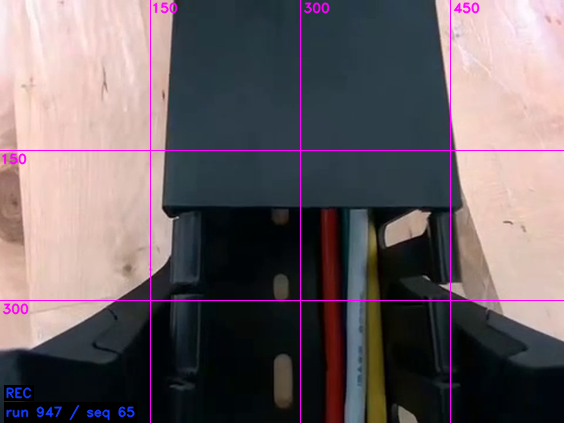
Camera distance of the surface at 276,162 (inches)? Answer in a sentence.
The range from the camera to the surface at 276,162 is 2.7 inches.
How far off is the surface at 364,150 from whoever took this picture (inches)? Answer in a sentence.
The surface at 364,150 is at a depth of 2.8 inches.
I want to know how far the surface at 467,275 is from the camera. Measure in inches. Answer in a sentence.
The surface at 467,275 sits 4.4 inches from the camera.
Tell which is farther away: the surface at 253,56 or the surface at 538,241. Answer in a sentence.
Of the surface at 253,56 and the surface at 538,241, the one farther from the camera is the surface at 538,241.
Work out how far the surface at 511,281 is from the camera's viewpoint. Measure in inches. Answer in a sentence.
The camera sees the surface at 511,281 at a depth of 4.5 inches.
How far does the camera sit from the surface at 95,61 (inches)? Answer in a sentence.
Judging by eye, the surface at 95,61 is 4.6 inches from the camera.
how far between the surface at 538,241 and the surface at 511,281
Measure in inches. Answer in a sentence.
The real-world distance between the surface at 538,241 and the surface at 511,281 is approximately 0.6 inches.
